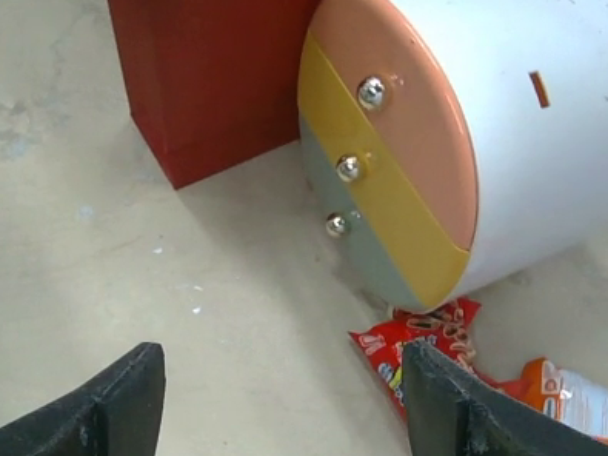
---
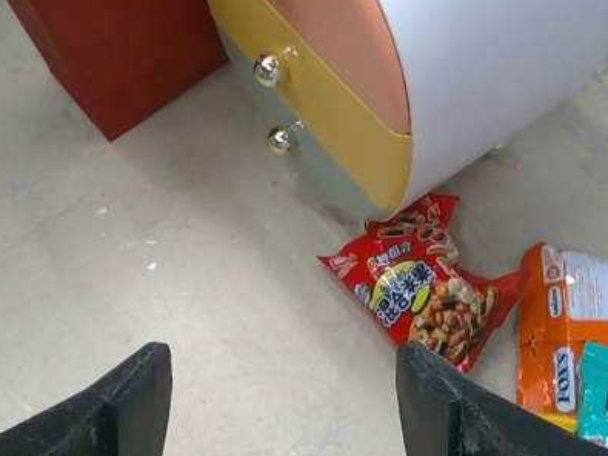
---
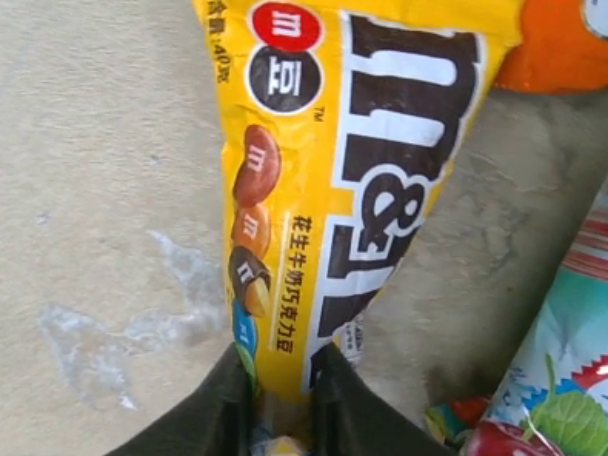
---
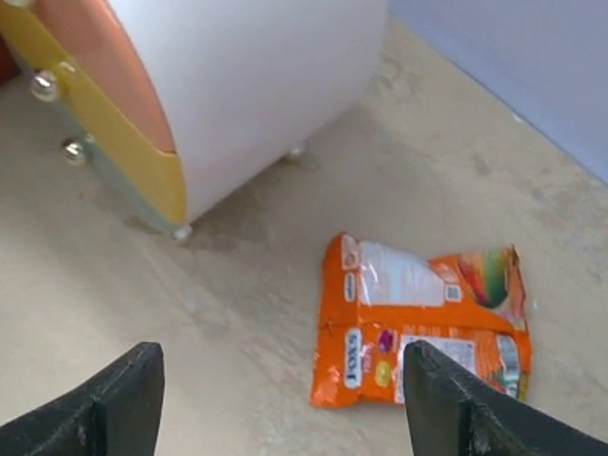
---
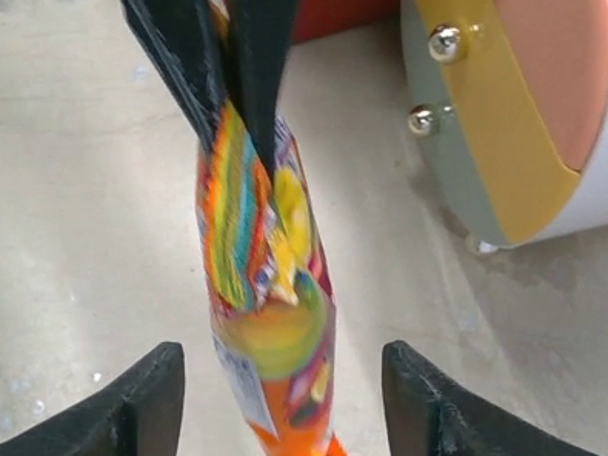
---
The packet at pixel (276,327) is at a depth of 16.7 cm.
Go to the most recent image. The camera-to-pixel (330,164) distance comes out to 47.7 cm.
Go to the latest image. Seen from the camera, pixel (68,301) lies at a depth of 43.3 cm.
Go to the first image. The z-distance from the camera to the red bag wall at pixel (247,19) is 45.4 cm.
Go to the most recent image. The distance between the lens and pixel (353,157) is 47.9 cm.
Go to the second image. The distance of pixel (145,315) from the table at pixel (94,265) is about 6.4 cm.
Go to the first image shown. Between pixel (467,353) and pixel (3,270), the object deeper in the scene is pixel (3,270).
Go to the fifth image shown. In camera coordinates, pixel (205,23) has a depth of 15.6 cm.
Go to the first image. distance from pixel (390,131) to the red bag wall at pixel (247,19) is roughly 13.9 cm
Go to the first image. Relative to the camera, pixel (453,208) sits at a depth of 37.2 cm.
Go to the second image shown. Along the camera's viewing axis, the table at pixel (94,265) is 48.9 cm out.
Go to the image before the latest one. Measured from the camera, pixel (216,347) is 45.6 cm away.
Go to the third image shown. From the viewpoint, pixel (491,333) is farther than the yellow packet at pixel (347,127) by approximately 6.0 cm.
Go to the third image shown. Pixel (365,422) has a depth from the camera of 9.1 cm.
